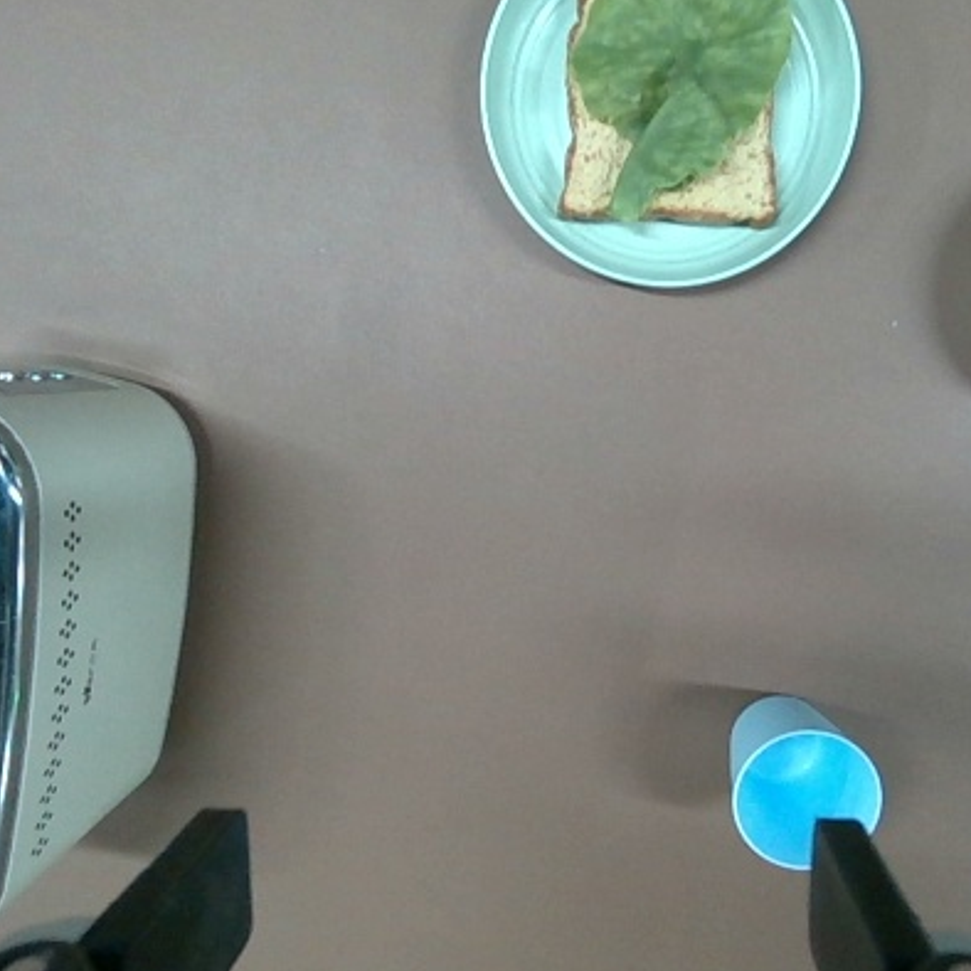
What forward advance puts the fingertips level with the cup at <799, 775>?
Answer:
about 38.2 centimetres
If I wanted my jaws lined up with the cup at <799, 775>, how far would I slide sideways?
Answer:
13.1 centimetres to the right
